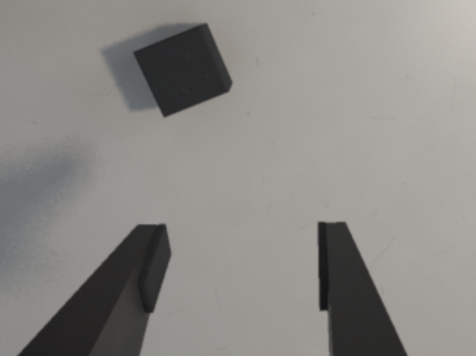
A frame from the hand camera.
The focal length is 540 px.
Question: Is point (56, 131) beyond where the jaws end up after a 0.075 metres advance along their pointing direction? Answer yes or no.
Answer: yes

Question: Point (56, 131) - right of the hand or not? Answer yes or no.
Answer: no

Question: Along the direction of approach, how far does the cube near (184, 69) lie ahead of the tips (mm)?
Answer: Counting only the direction the gripper points, the cube near (184, 69) is ahead of the jaw tips by 111 millimetres.

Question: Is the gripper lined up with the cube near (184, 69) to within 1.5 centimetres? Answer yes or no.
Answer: no

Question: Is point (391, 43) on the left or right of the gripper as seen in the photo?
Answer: From the hand's current position, point (391, 43) is to the right.

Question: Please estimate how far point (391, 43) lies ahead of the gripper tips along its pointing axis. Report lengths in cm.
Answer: Depth-wise, along the approach, point (391, 43) lies in front of the fingers by 15.1 centimetres.

